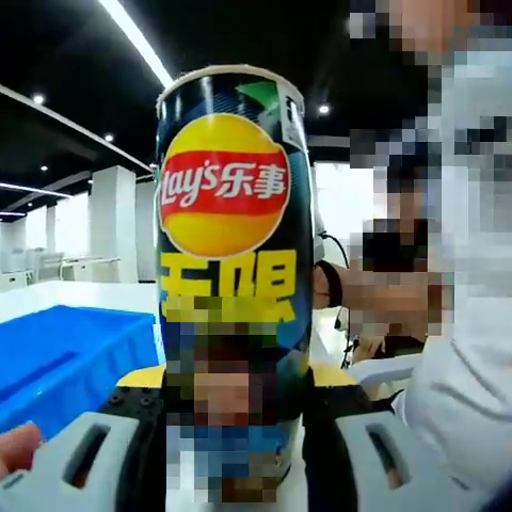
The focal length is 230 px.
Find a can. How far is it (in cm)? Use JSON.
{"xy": [234, 176], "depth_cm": 6.7}
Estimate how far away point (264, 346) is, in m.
0.07
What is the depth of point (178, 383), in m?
0.07
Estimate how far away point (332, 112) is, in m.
2.64
